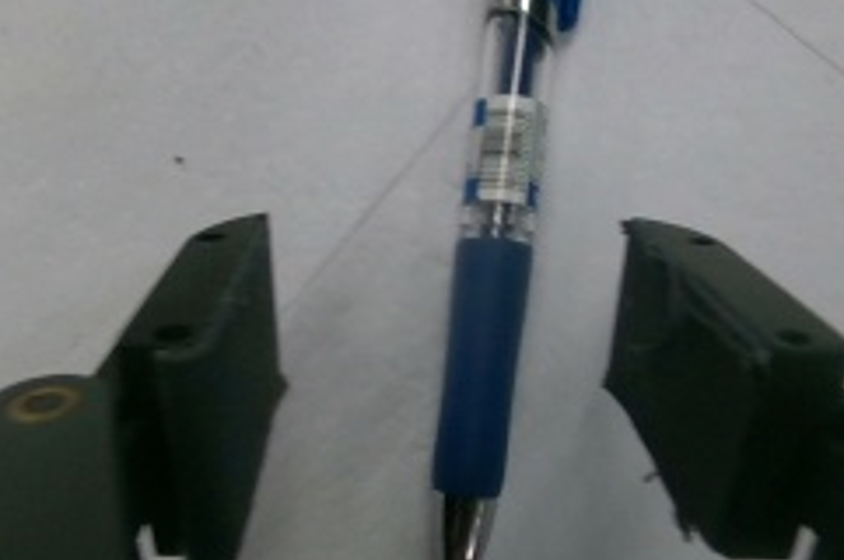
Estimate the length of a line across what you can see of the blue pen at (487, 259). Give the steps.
True size ≈ 1.1 cm
Edge pixels: (456, 255), (529, 265)
Size in pixels = √((529 - 456)² + (265 - 255)²) = 74 px
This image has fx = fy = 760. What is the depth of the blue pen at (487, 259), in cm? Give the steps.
Depth = focal length · true size / size in pixels = 760 · 1.1 / 74 = 11.3 cm
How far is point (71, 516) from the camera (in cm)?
6.2
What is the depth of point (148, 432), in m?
0.080
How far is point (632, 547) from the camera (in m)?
0.118
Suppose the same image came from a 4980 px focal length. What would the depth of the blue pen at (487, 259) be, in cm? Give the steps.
Depth = focal length · true size / size in pixels = 4980 · 1.1 / 74 = 74.0 cm
